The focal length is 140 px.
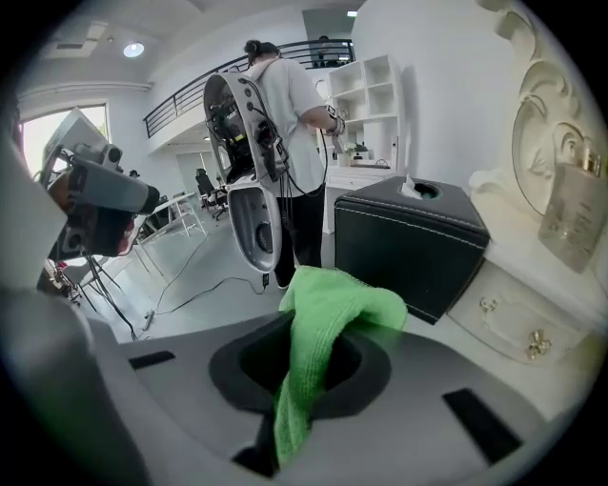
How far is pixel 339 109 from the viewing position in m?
1.245

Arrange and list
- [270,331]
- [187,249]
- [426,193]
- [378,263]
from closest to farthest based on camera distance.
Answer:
[270,331]
[378,263]
[426,193]
[187,249]

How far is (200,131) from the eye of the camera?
2915mm

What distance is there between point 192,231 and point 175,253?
2.702ft

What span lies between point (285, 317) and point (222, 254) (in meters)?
1.895

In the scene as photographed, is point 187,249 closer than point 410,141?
No

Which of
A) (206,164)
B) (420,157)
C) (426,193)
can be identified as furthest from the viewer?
(206,164)

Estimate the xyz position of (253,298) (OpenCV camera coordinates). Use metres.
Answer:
(-0.426, 0.469, 1.125)

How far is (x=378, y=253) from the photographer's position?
11.7cm

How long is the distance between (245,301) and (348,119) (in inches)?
84.95

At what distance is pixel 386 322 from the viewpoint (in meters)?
0.082

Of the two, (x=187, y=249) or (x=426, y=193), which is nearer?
(x=426, y=193)

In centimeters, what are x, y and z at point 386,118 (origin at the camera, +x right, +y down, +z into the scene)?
(79.5, -118.9, 100.1)

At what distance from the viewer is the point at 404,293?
0.365 ft

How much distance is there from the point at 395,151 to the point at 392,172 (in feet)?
0.696

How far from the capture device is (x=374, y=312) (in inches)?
3.18

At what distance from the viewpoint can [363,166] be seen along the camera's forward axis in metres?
1.498

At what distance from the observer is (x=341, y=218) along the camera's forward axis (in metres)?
0.132

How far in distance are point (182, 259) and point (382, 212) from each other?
2377 millimetres

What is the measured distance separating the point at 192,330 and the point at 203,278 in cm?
59.5

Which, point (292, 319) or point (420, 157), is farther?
point (420, 157)

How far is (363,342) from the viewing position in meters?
0.063

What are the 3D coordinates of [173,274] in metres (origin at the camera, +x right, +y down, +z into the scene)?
(-1.615, 0.405, 1.402)
